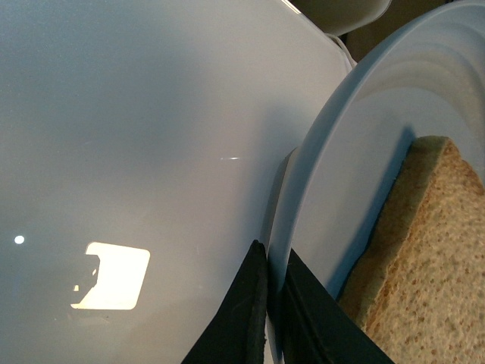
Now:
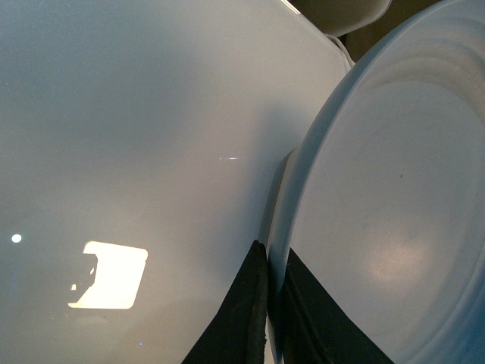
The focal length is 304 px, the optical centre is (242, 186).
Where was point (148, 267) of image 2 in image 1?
[151, 267]
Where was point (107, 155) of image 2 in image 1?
[109, 155]
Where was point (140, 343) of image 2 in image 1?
[142, 344]
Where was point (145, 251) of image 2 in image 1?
[148, 252]
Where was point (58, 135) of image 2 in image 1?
[60, 136]
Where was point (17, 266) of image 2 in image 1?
[20, 267]
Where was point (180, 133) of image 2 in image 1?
[182, 133]
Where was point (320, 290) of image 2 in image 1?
on the gripper
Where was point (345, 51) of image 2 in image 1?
[346, 51]
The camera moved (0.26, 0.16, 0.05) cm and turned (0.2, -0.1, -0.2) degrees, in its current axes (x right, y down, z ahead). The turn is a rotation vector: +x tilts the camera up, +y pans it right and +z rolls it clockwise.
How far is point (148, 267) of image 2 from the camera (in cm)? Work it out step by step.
Match in image 1: (151, 267)
Lens distortion: small
Corrected for the turn = (151, 267) rotated by (-0.2, 0.1, 0.2) degrees = (151, 268)
Parallax in x = 151 - 148 = 3 px, too small to triangulate
Estimated depth ≈ 36.8 cm
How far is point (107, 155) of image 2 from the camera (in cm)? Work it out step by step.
Match in image 1: (109, 155)
Lens distortion: small
Corrected for the turn = (109, 155) rotated by (-0.2, 0.1, 0.2) degrees = (110, 156)
Parallax in x = 110 - 107 = 3 px, too small to triangulate
Estimated depth ≈ 34.1 cm
